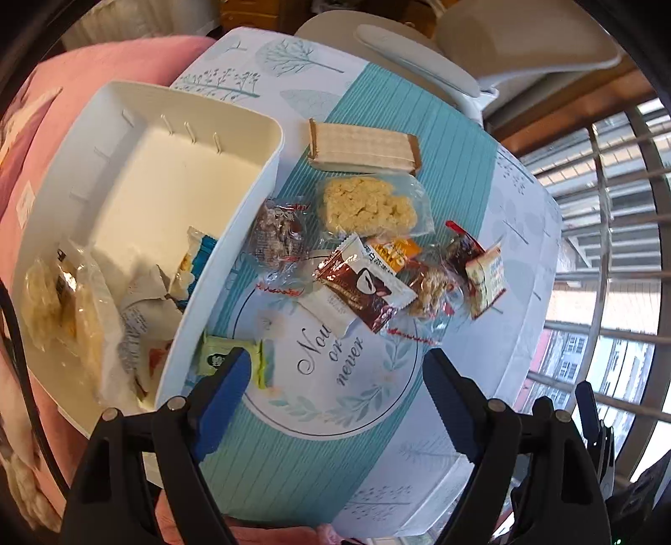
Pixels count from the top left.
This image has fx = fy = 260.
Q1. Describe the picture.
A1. Wrapped snacks and sachets lie on a table with a blue and white cover, next to a white bin holding more packets, with gripper jaws at the bottom and a barred window on the right.

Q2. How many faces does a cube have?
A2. A cube has six faces.

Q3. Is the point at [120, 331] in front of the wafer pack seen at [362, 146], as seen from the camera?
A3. Yes

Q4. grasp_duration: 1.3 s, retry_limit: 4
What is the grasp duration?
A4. The grasp duration is 1.3 s.

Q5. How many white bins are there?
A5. There is one white bin.

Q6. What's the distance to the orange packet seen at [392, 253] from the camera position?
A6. 24.5 cm

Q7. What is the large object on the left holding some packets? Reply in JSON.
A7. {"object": "white plastic bin"}

